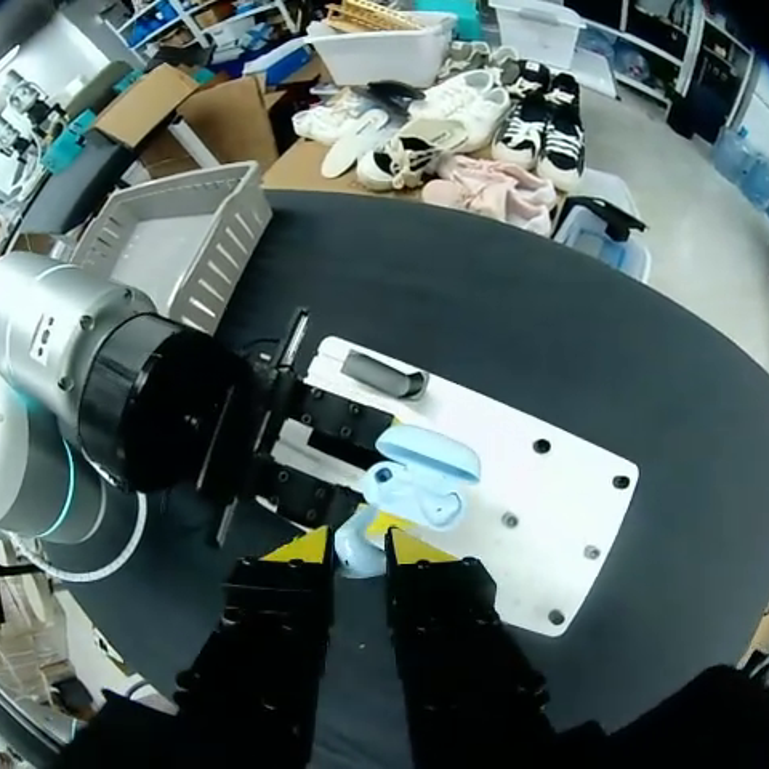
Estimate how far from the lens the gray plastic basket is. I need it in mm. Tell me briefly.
I'd say 385 mm.
